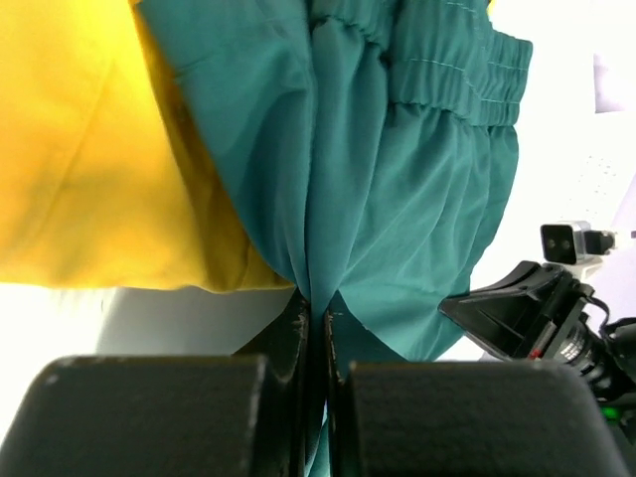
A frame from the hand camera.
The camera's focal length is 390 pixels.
**how far is the teal cloth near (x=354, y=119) in front of gripper along the direction its pointing
In mm, please.**
48

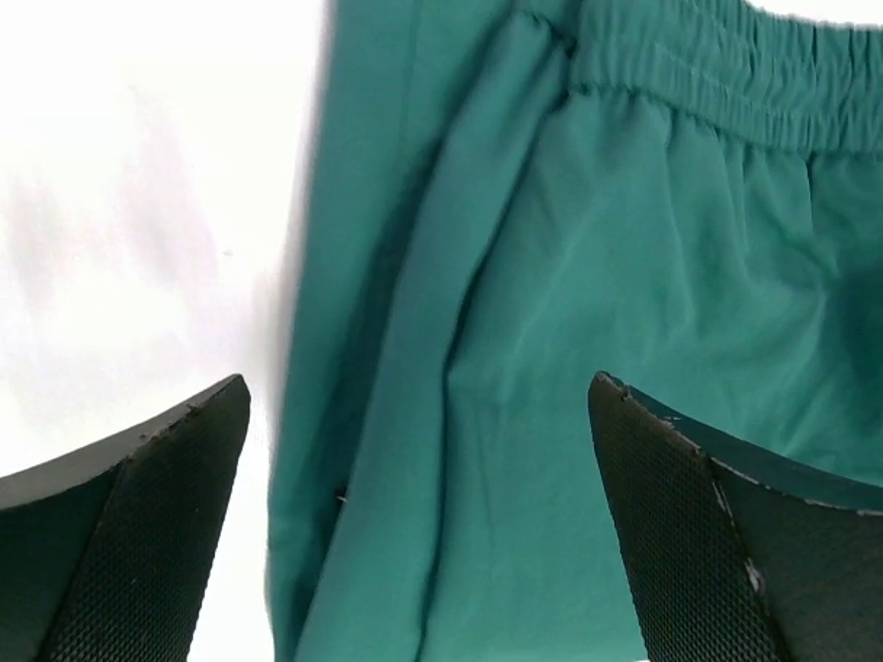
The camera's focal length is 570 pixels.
**how far is the teal shorts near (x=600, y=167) in front of gripper along the direction its pointing
In mm, please.**
69

